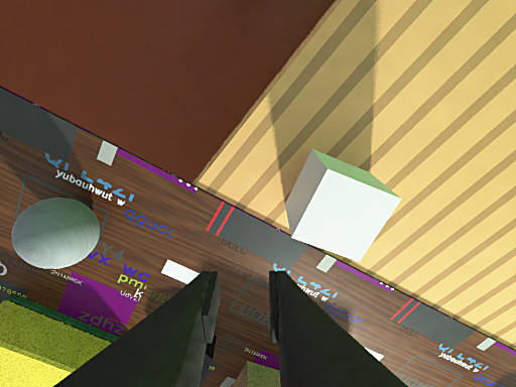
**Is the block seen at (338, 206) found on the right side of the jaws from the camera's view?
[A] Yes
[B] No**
[A] Yes

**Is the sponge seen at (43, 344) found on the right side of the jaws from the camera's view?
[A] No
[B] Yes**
[A] No

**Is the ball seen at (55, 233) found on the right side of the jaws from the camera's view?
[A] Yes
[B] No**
[B] No

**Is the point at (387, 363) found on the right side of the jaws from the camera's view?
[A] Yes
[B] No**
[A] Yes

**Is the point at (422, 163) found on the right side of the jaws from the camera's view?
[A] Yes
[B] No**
[A] Yes

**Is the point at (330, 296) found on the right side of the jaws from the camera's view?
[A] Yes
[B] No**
[A] Yes

